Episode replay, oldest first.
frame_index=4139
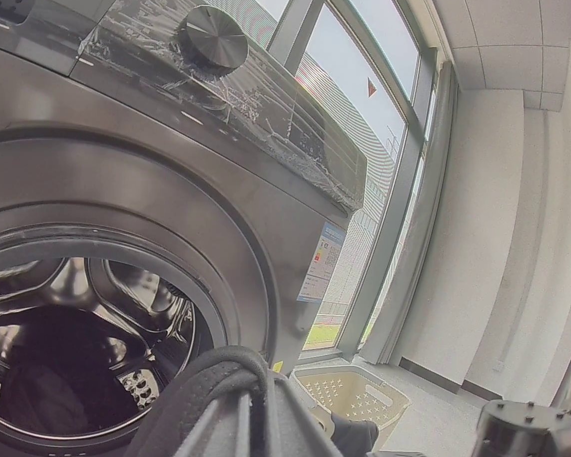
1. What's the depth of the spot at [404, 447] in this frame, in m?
0.906m
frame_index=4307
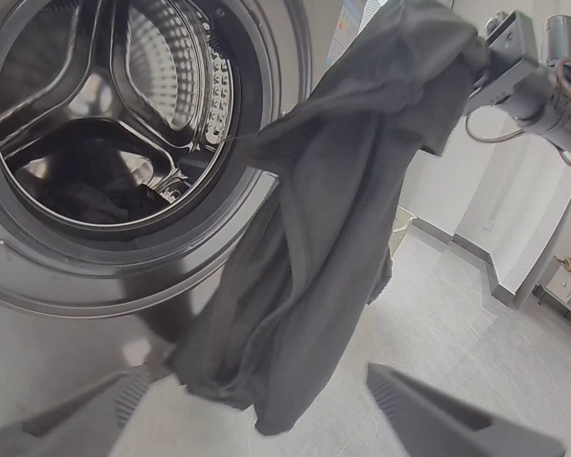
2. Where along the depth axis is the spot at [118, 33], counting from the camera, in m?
0.325m
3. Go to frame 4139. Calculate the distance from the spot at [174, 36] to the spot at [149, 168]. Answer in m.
0.103m
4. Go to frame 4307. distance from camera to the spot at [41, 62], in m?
0.257m
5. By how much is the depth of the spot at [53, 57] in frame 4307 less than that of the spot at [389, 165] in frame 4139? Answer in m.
1.717m
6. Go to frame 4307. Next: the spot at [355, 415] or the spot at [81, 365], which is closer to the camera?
the spot at [81, 365]
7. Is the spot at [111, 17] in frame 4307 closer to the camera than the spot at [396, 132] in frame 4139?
yes
